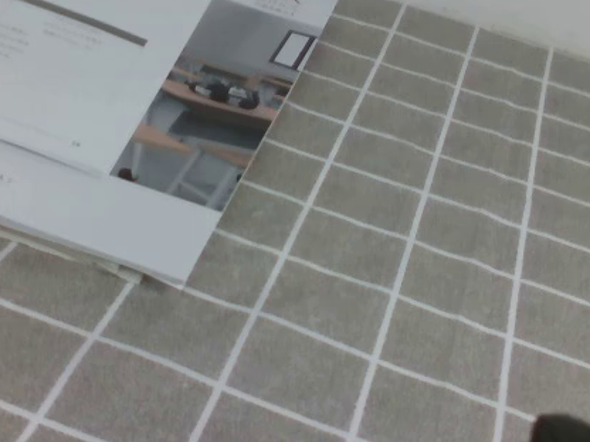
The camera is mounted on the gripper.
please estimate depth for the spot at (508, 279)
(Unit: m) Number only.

0.385

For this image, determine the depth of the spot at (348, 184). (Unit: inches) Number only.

16.2

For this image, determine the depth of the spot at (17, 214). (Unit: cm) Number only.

32.8

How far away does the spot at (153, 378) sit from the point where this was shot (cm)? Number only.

29.8

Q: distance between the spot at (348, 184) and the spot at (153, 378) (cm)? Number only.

15.5

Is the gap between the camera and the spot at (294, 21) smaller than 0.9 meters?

Yep.

